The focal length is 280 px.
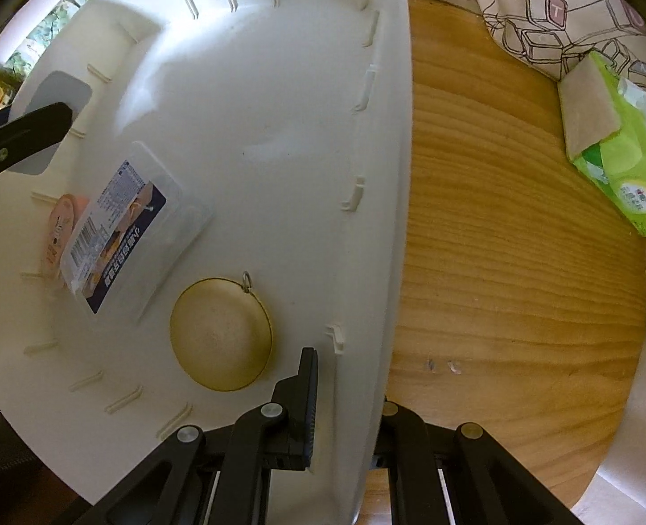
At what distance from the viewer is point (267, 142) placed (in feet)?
0.409

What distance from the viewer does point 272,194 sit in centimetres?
12.3

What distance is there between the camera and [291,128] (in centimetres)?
12.5

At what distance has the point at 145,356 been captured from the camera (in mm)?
118

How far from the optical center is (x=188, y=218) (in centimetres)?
12.4

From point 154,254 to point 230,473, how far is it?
115 mm

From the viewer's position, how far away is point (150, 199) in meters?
0.124

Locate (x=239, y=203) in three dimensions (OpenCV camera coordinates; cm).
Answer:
(-3.9, -2.8, 12.3)

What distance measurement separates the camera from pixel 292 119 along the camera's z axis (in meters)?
0.125

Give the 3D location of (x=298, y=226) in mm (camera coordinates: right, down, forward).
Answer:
(-11, -16, 122)

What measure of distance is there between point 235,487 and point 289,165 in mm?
124

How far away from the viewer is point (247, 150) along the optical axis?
12.5 cm

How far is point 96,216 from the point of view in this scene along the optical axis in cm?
12.8

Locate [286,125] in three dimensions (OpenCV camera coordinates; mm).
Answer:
(-18, -69, 125)

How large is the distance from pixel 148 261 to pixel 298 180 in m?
0.087
